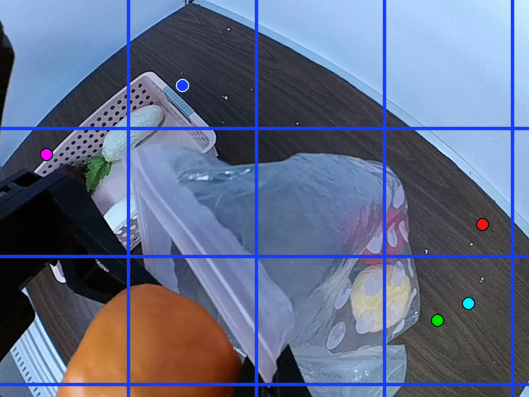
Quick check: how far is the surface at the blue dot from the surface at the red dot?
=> 58.7 centimetres.
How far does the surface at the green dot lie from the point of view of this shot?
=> 31.8 centimetres.
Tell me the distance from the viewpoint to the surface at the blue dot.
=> 49.2 centimetres.
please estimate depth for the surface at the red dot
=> 35.9 centimetres.
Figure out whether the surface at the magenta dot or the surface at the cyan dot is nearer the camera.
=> The surface at the cyan dot.
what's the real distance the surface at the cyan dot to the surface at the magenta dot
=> 83.1 centimetres.
